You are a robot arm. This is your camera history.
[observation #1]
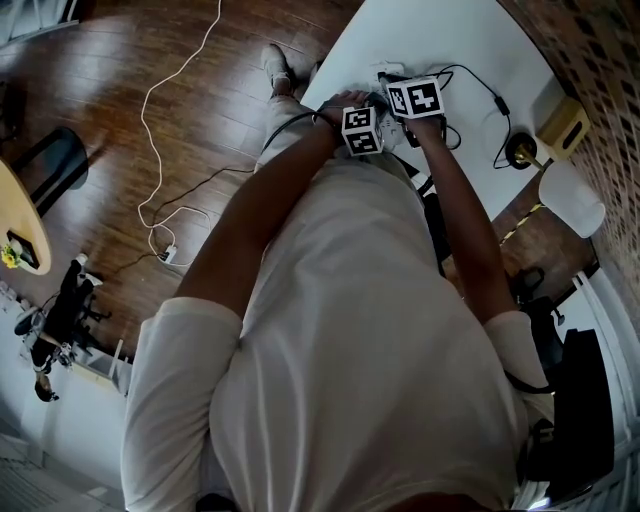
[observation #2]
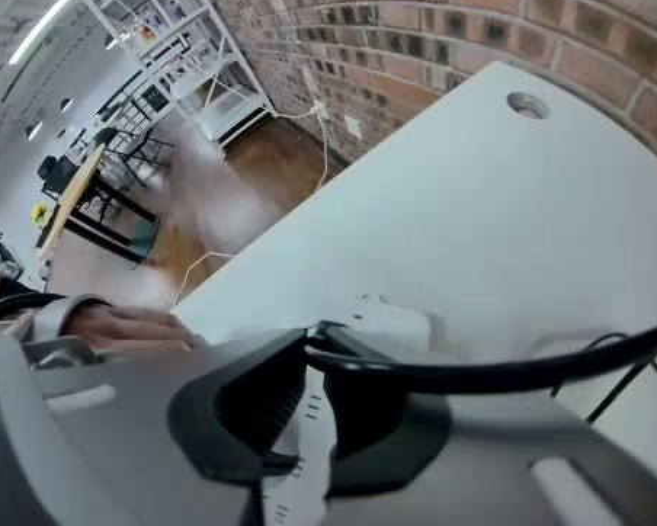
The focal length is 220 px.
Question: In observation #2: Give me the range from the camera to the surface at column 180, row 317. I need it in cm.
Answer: 22.2 cm.

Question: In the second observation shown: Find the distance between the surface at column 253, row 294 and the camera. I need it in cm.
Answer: 20.4 cm.

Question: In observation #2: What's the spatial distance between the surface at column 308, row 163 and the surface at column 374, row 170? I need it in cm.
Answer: 121.4 cm.

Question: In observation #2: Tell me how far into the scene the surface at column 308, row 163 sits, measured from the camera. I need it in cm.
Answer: 128.6 cm.

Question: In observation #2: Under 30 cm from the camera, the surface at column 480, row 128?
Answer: Yes.

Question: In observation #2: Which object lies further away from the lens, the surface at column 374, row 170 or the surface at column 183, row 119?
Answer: The surface at column 183, row 119.

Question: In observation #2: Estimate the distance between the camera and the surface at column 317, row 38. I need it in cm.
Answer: 47.1 cm.

